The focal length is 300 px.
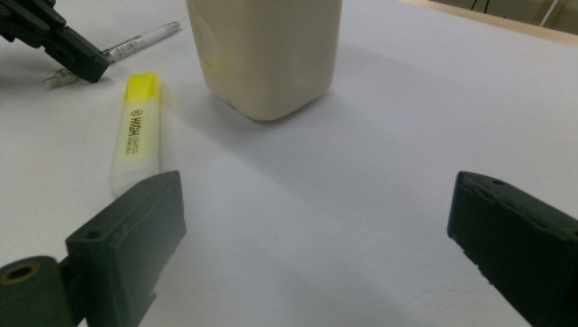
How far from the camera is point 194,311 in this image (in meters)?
0.123

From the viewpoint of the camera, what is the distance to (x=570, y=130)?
0.201 metres

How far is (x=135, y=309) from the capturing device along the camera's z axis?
2.56 inches

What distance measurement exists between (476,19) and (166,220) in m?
0.475

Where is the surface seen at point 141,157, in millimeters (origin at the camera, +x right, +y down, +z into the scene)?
(-82, -4, 165)

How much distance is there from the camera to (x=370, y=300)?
12.5 cm

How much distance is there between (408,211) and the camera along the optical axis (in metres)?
0.156

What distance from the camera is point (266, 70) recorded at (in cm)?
17.2

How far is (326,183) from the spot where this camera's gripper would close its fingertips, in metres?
0.060

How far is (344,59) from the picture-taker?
0.275 meters

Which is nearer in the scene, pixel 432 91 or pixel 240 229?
pixel 240 229

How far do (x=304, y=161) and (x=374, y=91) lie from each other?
0.097 metres

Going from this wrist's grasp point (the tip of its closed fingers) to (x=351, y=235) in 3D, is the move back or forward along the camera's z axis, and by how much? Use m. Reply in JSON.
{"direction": "forward", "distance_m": 0.035}

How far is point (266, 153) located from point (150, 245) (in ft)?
0.396

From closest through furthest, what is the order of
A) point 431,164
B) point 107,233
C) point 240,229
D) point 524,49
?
point 107,233 → point 240,229 → point 431,164 → point 524,49

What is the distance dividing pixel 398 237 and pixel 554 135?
0.146 metres

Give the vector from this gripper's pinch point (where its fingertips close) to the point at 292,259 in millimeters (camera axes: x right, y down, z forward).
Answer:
(-7, 37, 26)

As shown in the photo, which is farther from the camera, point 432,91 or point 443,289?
point 432,91

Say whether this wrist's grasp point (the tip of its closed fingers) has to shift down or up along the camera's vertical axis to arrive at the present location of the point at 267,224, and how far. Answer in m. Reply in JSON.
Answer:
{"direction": "down", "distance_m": 0.023}

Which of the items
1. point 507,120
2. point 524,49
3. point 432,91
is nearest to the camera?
point 507,120

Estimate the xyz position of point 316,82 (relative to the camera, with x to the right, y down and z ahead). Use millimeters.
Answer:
(20, -57, 206)

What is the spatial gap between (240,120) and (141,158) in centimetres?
7.3

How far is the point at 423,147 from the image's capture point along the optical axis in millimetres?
190

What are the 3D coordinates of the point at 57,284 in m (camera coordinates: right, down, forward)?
(-0.042, 0.022, 0.053)

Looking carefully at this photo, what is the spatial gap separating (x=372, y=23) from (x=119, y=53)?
0.264 metres

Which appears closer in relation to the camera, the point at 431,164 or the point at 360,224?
the point at 360,224

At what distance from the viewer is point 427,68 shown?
0.859 ft
